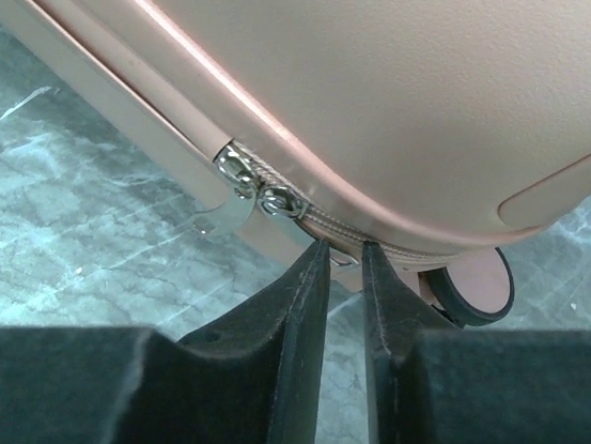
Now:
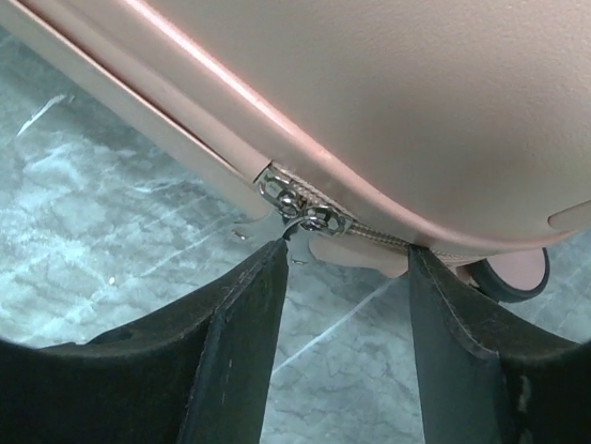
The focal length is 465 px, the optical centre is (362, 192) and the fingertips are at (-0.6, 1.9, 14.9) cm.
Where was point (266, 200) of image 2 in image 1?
[225, 180]
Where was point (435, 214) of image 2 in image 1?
[388, 199]
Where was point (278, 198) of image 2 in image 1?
[237, 177]
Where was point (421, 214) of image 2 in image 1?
[375, 198]
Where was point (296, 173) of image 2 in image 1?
[256, 153]
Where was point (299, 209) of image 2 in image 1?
[257, 189]
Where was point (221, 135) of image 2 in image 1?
[187, 112]
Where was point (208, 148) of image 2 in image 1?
[172, 125]
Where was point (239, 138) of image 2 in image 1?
[204, 116]
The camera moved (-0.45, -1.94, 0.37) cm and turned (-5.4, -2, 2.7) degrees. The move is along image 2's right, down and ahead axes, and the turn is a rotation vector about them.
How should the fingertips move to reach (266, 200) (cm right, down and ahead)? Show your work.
In image 1: (225, 180)
Lens distortion: small
Without the rotation = (225, 180) rotated by (5.4, 2, -2.7) degrees = (240, 142)
Shift in y = 142 - 200 = -58 px
Pixels from centre = 142 - 192 = -50 px
Depth = (focal length × move down - pixels from centre × move ahead) / shift = (465 × (-1.94) - (-50) × 0.37) / (-58) = (-902.1 - (-18.5)) / (-58) = -883.6 / (-58) = 15.2 cm
Right of the camera = (x - centre x) × depth / focal length = (266 - 362) × 15.2 / 465 = -3.1 cm
Down from the camera = (y - centre y) × depth / focal length = (200 - 192) × 15.2 / 465 = 0.3 cm
From the fingertips = (right, down, depth) - fingertips = (-3.1, 0.3, 15.2) - (-0.6, 1.9, 14.9) = (-2.5, -1.6, 0.3) cm
Would the fingertips close on that exact spot? maybe
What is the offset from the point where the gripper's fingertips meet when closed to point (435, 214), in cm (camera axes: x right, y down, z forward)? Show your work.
In image 1: (388, 199)
Lens distortion: small
Without the rotation = (388, 199) rotated by (5.4, 2, -2.7) degrees = (404, 153)
Shift in y = 153 - 214 = -61 px
Pixels from centre = 153 - 192 = -39 px
Depth = (focal length × move down - pixels from centre × move ahead) / shift = (465 × (-1.94) - (-39) × 0.37) / (-61) = (-902.1 - (-14.43)) / (-61) = -887.67 / (-61) = 14.6 cm
Right of the camera = (x - centre x) × depth / focal length = (435 - 362) × 14.6 / 465 = 2.3 cm
Down from the camera = (y - centre y) × depth / focal length = (214 - 192) × 14.6 / 465 = 0.7 cm
From the fingertips = (right, down, depth) - fingertips = (2.3, 0.7, 14.6) - (-0.6, 1.9, 14.9) = (2.9, -1.2, -0.3) cm
Would the fingertips close on that exact spot? maybe
